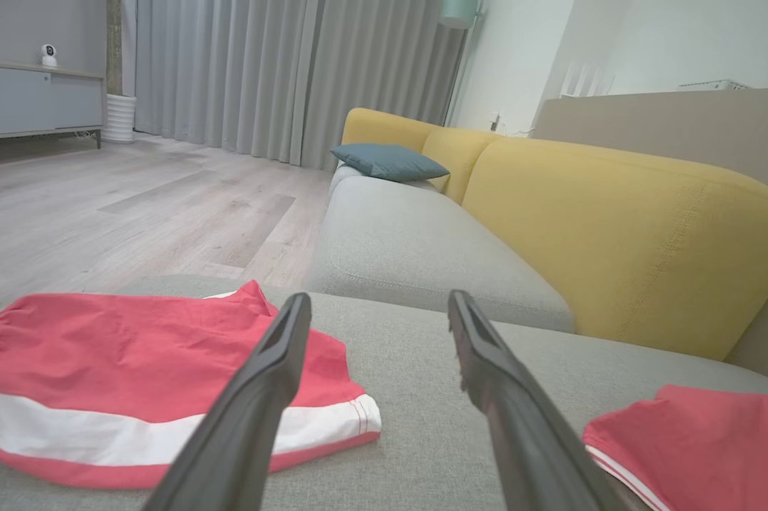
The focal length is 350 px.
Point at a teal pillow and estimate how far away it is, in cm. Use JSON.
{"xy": [387, 162], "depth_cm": 170.4}
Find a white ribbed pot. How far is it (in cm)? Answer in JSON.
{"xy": [119, 117], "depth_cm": 268.5}
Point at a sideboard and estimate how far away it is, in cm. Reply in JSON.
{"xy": [6, 100], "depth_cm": 167.0}
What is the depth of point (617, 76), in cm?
162.3
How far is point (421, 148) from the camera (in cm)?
278.5
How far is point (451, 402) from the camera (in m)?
0.322
